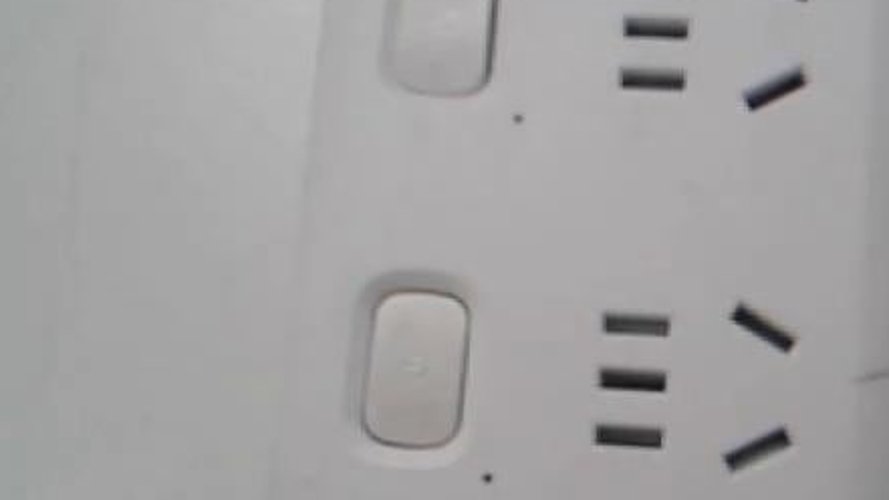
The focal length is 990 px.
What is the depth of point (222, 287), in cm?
14.8
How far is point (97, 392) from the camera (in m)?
0.15
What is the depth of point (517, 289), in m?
0.11
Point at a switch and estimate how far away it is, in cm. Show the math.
Location: (442, 51)
Endpoints: (399, 21), (493, 30)
Size in the image = sqrt((493 - 399)**2 + (30 - 21)**2) = 94 px
Physical size ~ 1.1 cm
Depth = focal length * physical size / size in the image = 990 * 1.1 / 94 = 11.6 cm
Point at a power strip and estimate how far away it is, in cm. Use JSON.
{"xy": [589, 444], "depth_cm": 10.6}
